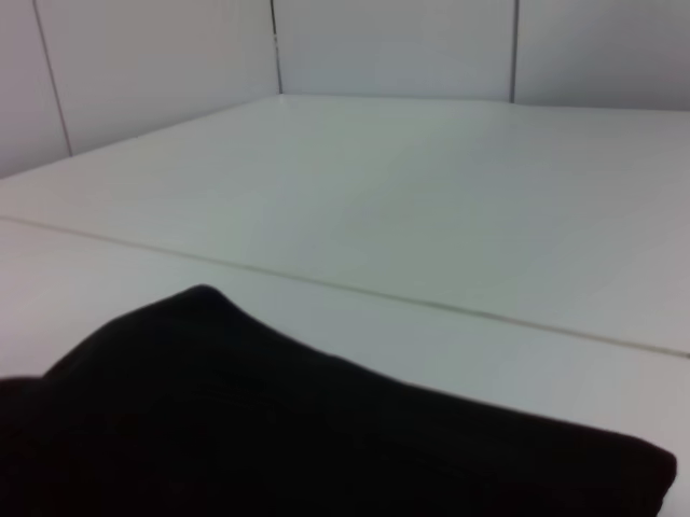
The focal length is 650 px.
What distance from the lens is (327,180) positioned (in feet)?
2.13

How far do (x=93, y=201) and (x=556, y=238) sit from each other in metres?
0.43

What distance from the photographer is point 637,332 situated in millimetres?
346

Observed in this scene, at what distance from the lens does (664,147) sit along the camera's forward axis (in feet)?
2.21

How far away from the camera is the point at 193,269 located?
0.47 metres

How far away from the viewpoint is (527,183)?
0.59 metres

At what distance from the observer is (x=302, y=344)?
0.35m

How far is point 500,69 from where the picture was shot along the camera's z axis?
0.89 metres

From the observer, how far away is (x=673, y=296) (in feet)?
1.24

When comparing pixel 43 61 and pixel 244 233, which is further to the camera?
pixel 43 61

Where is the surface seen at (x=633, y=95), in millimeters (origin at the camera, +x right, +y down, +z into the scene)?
(350, -205, 819)

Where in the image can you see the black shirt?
[323, 442]

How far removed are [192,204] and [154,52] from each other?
0.40 metres

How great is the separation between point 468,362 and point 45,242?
0.38 metres

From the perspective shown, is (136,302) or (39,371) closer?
(39,371)

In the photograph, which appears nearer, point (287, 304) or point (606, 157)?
point (287, 304)

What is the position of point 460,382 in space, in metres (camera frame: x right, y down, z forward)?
(0.052, 0.059, 0.315)

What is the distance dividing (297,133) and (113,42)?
261mm
